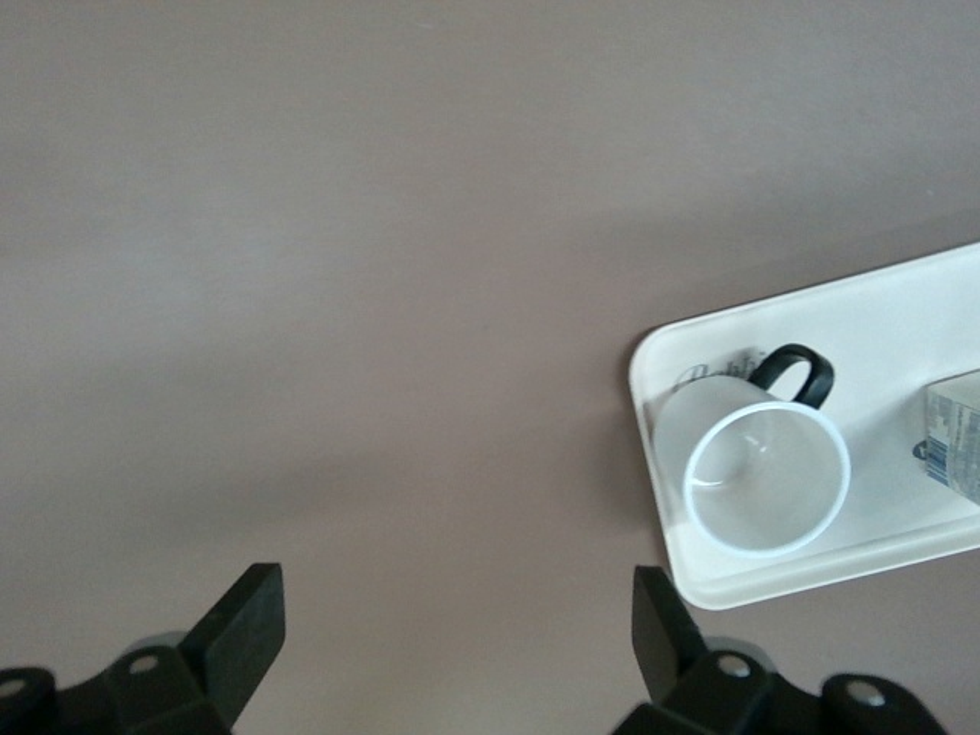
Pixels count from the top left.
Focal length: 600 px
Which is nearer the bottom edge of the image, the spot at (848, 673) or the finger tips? The spot at (848, 673) is nearer the bottom of the image than the finger tips.
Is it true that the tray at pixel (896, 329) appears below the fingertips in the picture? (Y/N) N.
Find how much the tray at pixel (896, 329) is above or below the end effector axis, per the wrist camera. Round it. Nudge it 7 centimeters up.
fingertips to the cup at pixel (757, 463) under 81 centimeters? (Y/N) Y.
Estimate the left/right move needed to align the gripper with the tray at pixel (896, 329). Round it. From here, 28 centimeters to the right.
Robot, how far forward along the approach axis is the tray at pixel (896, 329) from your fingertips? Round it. About 25 centimeters.
